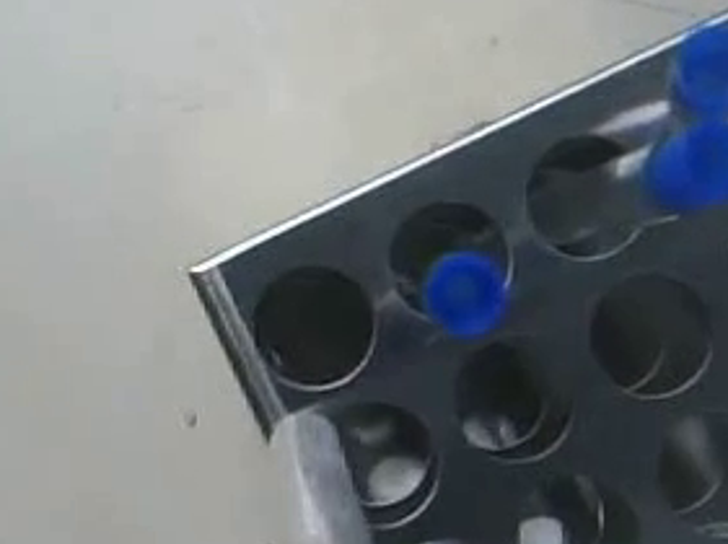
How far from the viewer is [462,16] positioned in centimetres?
31.0

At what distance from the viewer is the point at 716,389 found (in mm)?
215

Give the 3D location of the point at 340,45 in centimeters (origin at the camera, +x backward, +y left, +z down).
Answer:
(-30.9, 0.6, -5.4)

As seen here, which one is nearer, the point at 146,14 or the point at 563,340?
the point at 563,340

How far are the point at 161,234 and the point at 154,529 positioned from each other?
0.229 feet

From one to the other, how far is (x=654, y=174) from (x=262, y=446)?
125mm

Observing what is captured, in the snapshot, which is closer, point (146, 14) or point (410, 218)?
point (410, 218)

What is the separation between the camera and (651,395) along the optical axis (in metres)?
0.21

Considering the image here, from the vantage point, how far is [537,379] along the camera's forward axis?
0.22 m

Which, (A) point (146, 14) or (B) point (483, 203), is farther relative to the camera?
(A) point (146, 14)

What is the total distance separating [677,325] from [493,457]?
0.127 ft

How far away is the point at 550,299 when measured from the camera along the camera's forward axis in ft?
0.70

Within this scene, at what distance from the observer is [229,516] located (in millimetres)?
297

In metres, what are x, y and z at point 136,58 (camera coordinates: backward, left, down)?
(-0.310, 0.055, -0.051)

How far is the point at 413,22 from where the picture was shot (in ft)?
1.02

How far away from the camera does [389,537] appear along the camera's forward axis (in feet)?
0.69

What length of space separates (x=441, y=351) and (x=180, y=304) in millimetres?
106

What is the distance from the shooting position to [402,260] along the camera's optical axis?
216mm

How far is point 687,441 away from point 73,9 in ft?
0.60

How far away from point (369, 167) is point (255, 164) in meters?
0.03

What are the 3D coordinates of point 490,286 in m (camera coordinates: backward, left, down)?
(-0.213, -0.021, 0.002)
